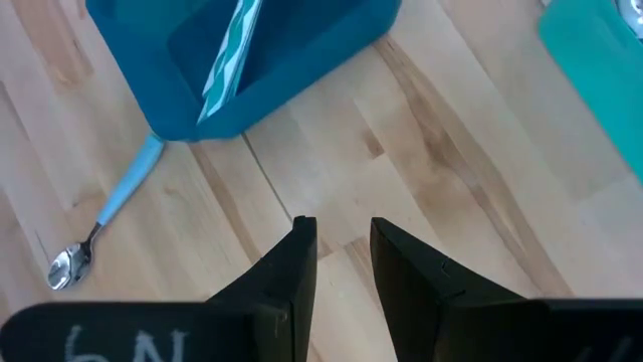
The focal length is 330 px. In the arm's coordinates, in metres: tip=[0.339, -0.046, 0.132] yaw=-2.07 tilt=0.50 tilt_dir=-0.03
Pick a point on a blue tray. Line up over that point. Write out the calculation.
Blue tray: at (162, 33)
Spot straight below the gripper: (377, 219)
Offset right in the image ≈ -0.167 m
Offset up in the image ≈ 0.147 m
Image right, in the arm's axes = (cos(yaw), sin(yaw)) = (cos(-2.07), sin(-2.07)) = (-0.479, -0.878)
Image up, in the arm's axes = (-sin(yaw), cos(yaw)) = (0.878, -0.479)
Move = offset right × image right + offset up × image up = -0.167 × (-0.479, -0.878) + 0.147 × (0.878, -0.479) = (0.209, 0.076) m
Goal = tip + move = (0.339, -0.046) + (0.209, 0.076) = (0.548, 0.030) m
Length of the move = √(0.209² + 0.076²) = 0.222 m
Lined up before the move (within 0.02 m)? 0.222 ≥ 0.02, so no
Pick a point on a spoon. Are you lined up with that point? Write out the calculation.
Spoon: at (72, 261)
Spot straight below the gripper: (377, 219)
Offset right in the image ≈ -0.250 m
Offset up in the image ≈ -0.038 m
Image right, in the arm's axes = (cos(yaw), sin(yaw)) = (cos(-2.07), sin(-2.07)) = (-0.479, -0.878)
Image up, in the arm's axes = (-sin(yaw), cos(yaw)) = (0.878, -0.479)
Move = offset right × image right + offset up × image up = -0.250 × (-0.479, -0.878) + (-0.038) × (0.878, -0.479) = (0.086, 0.238) m
Goal = tip + move = (0.339, -0.046) + (0.086, 0.238) = (0.425, 0.192) m
Length of the move = √(0.086² + 0.238²) = 0.253 m
Lined up (within 0.02 m)? 0.253 ≥ 0.02, so no
